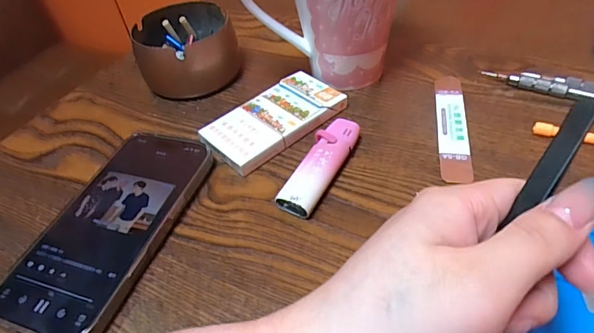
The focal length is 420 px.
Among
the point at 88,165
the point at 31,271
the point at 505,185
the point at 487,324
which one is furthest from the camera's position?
the point at 88,165

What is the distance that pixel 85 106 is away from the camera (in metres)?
0.38

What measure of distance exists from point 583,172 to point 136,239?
0.925ft

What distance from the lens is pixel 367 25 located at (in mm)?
307

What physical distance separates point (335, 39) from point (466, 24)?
0.18 meters

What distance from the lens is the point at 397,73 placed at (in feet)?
1.21

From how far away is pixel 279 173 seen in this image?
0.30m

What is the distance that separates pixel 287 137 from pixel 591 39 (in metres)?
0.29

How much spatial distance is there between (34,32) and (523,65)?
1320 millimetres

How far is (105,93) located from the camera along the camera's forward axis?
38.7 centimetres

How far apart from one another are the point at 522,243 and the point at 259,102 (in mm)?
236

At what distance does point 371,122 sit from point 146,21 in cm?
22.0

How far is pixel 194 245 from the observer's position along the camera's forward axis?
10.21 inches

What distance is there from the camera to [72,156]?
326 millimetres

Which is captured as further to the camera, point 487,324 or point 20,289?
point 20,289

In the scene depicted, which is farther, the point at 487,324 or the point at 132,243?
the point at 132,243

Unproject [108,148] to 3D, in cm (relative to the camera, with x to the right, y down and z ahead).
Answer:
(-14.5, -1.4, 32.7)

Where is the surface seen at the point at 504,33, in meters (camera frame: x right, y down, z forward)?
(0.196, -0.126, 0.402)

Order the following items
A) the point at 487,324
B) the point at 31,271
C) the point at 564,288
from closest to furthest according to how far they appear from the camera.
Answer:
the point at 487,324 < the point at 564,288 < the point at 31,271

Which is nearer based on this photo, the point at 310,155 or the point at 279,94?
the point at 310,155

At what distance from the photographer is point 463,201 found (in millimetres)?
146

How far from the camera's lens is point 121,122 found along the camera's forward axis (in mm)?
354

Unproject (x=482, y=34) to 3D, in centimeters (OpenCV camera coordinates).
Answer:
(17.5, -12.5, 40.3)
